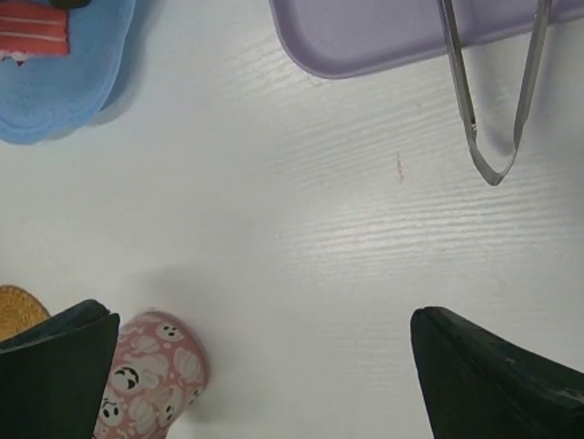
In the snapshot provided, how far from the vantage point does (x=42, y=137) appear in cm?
38.9

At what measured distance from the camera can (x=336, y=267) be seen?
0.34 m

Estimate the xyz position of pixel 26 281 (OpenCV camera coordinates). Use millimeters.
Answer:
(-257, 60, 491)

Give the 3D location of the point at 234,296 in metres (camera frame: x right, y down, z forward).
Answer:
(-0.042, 0.057, 0.383)

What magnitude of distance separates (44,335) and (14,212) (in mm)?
411

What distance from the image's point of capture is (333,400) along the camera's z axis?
0.37 metres

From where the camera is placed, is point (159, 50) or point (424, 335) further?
point (159, 50)

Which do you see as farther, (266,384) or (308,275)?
(266,384)

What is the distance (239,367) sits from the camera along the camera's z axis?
0.40 metres

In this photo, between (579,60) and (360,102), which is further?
(360,102)

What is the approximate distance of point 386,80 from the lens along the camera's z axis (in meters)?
0.29

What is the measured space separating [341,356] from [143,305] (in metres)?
0.17

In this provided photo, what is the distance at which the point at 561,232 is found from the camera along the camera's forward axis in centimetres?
27.3

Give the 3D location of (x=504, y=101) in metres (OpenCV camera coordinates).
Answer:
(0.105, -0.058, 0.265)

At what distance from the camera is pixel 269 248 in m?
0.35

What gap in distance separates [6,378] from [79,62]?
0.33 metres

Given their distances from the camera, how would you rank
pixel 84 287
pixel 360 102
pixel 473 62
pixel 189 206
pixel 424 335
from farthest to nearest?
pixel 84 287
pixel 189 206
pixel 360 102
pixel 473 62
pixel 424 335

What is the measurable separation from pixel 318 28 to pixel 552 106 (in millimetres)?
125

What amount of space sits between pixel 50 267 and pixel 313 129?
0.30 meters

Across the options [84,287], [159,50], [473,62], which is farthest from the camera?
[84,287]

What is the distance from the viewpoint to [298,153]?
0.32 m

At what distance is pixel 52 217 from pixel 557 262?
0.38m

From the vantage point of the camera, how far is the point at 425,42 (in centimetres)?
27.0
